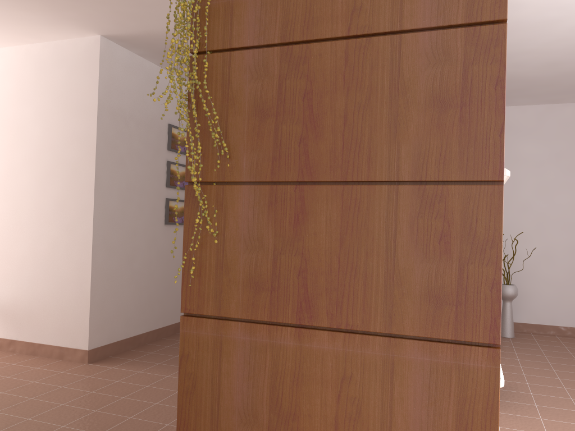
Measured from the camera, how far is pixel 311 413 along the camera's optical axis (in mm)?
1367

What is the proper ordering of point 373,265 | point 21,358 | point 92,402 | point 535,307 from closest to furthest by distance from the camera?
point 373,265
point 92,402
point 21,358
point 535,307

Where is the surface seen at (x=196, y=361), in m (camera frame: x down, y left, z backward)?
(0.44, 0.27, -1.49)

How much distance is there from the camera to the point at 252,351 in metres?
1.43

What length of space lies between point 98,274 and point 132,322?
62 centimetres

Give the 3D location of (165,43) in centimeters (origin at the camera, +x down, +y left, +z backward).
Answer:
(-56, 39, -161)

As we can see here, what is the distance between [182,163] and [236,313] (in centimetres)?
368

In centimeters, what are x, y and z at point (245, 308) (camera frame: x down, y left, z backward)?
(27, 12, -144)

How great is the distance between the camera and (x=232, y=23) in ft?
4.88

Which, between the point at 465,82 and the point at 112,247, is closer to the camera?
the point at 465,82

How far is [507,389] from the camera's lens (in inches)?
135

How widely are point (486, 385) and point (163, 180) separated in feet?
12.7

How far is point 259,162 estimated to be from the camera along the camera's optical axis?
1443 millimetres

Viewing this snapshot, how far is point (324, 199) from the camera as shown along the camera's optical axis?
137 centimetres

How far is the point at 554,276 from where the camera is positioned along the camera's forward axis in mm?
5363

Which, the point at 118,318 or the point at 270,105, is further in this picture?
the point at 118,318

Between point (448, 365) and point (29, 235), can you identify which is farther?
point (29, 235)

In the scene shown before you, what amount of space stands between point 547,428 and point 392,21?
251cm

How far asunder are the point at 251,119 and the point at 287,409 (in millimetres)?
834

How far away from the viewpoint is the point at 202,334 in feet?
4.89

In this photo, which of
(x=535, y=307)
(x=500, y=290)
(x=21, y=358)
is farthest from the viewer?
(x=535, y=307)

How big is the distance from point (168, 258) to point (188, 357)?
3.33m

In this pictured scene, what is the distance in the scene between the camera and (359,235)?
1337 millimetres
